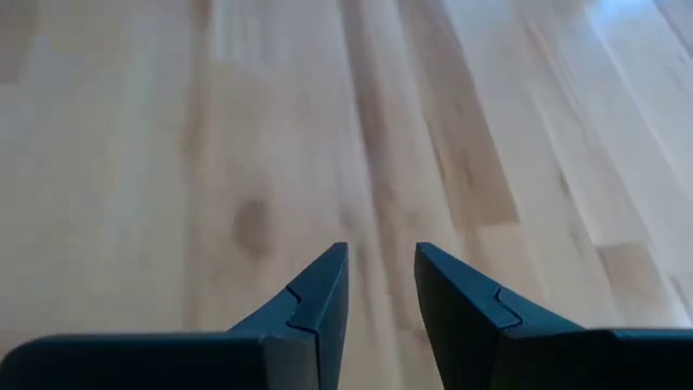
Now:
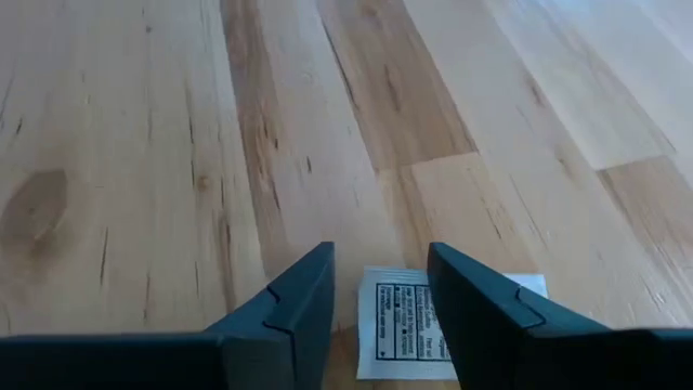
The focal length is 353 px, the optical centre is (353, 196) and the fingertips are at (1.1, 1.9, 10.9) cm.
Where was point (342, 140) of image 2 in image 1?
[434, 197]
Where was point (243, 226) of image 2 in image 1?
[374, 257]
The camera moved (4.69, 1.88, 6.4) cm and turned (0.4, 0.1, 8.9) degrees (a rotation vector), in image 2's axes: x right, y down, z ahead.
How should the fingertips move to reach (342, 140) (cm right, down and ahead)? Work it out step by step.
Match in image 1: (434, 197)
Lens distortion: small
Corrected for the turn = (434, 197) rotated by (-0.4, -0.1, -8.9) degrees = (433, 187)
Disparity in x = 433 - 342 = 91 px
Pixels from centre = 433 - 353 = 80 px
Depth = (focal length · move right - pixels from centre · move ahead) / disparity = (353 · 4.69 - 80 · 6.4) / 91 = (1655.57 - 512) / 91 = 1143.57 / 91 = 12.6 cm
Right of the camera = (x - centre x) · depth / focal length = (342 - 353) · 12.6 / 353 = -0.4 cm
Down from the camera = (y - centre y) · depth / focal length = (140 - 196) · 12.6 / 353 = -2.0 cm
From the fingertips = (right, down, depth) - fingertips = (-0.4, -2.0, 12.6) - (1.1, 1.9, 10.9) = (-1.5, -3.9, 1.7) cm
Would the fingertips close on that exact spot? no
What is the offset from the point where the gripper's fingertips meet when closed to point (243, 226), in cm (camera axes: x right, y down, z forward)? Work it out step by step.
Match in image 1: (374, 257)
Lens distortion: small
Corrected for the turn = (374, 257) rotated by (-0.4, -0.1, -8.9) degrees = (383, 256)
Disparity in x = 383 - 243 = 140 px
Pixels from centre = 383 - 353 = 30 px
Depth = (focal length · move right - pixels from centre · move ahead) / disparity = (353 · 4.69 - 30 · 6.4) / 140 = (1655.57 - 192) / 140 = 1463.57 / 140 = 10.5 cm
Right of the camera = (x - centre x) · depth / focal length = (243 - 353) · 10.5 / 353 = -3.3 cm
Down from the camera = (y - centre y) · depth / focal length = (226 - 196) · 10.5 / 353 = 0.9 cm
From the fingertips = (right, down, depth) - fingertips = (-3.3, 0.9, 10.5) - (1.1, 1.9, 10.9) = (-4.4, -1.0, -0.4) cm
Would the fingertips close on that exact spot? maybe
